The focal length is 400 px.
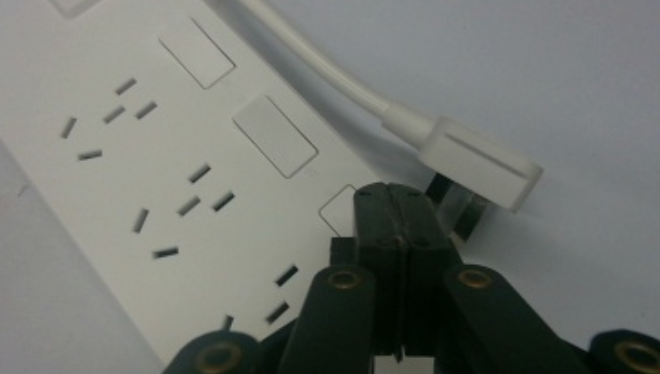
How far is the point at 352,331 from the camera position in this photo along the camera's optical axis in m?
0.060

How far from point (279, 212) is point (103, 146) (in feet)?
0.213

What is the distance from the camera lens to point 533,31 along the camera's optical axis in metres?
0.166

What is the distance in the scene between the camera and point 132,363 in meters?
0.140

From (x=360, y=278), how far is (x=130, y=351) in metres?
0.110

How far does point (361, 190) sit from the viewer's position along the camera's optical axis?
0.096 metres

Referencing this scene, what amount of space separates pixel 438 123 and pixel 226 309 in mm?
85

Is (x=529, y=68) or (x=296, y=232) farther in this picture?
(x=529, y=68)

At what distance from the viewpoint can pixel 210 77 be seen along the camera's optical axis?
14.1cm

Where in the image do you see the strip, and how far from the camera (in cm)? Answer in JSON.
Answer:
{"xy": [175, 166], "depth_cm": 13.3}

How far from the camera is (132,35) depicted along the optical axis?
14.8 cm

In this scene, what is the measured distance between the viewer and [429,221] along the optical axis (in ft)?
0.275

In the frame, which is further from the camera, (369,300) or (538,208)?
(538,208)

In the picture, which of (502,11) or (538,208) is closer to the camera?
(538,208)

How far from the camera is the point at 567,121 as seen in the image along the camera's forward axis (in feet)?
0.504

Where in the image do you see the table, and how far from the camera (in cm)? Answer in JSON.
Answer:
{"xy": [622, 75], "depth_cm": 15.8}

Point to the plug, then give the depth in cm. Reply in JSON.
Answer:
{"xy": [482, 161], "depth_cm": 11.5}

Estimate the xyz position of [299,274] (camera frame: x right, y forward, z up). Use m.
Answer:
(-0.009, 0.120, -0.026)

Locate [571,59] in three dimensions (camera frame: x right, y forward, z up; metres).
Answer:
(0.102, 0.161, 0.054)

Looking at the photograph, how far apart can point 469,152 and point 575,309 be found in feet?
0.237
